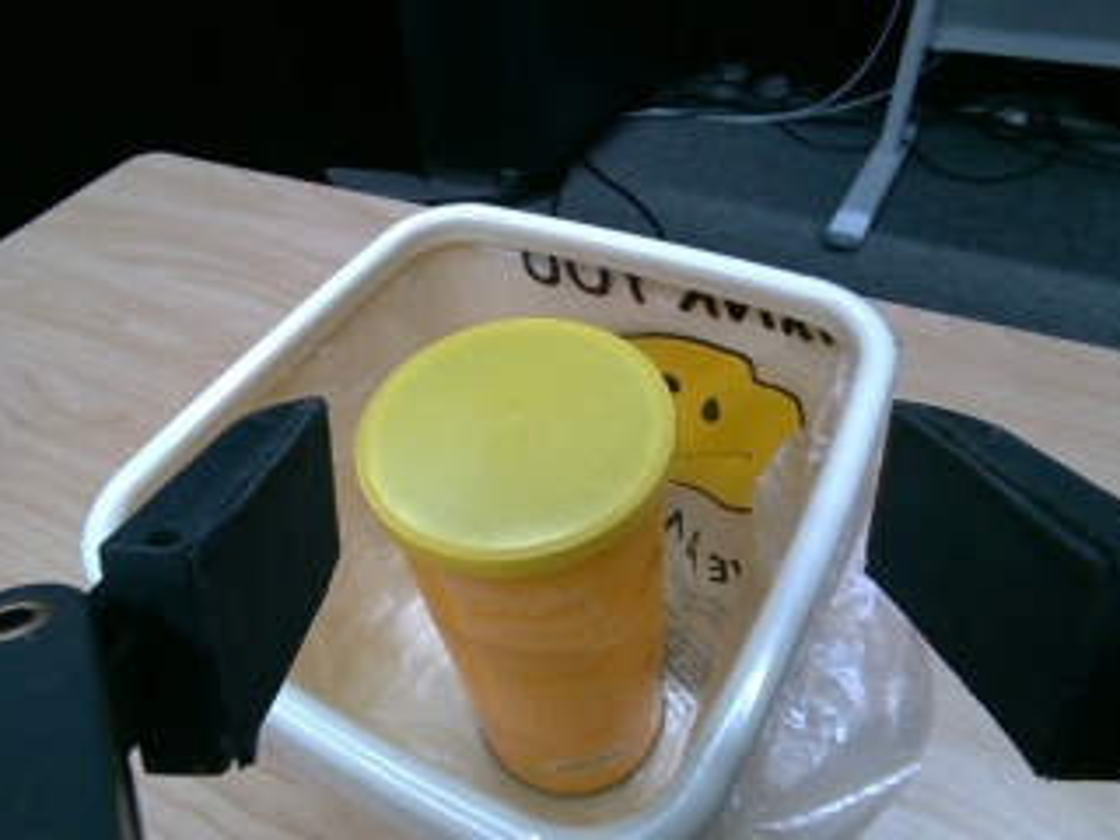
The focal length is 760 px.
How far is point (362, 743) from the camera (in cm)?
13.6
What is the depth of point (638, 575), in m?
0.171
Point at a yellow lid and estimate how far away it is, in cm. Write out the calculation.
Location: (519, 421)
Opposite edges: (358, 448), (670, 448)
Apparent size = 670 - 358 = 312 px
Real size: about 6.8 cm
Depth = focal length * real size / apparent size = 760 * 6.8 / 312 = 16.6 cm
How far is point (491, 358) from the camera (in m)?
0.183
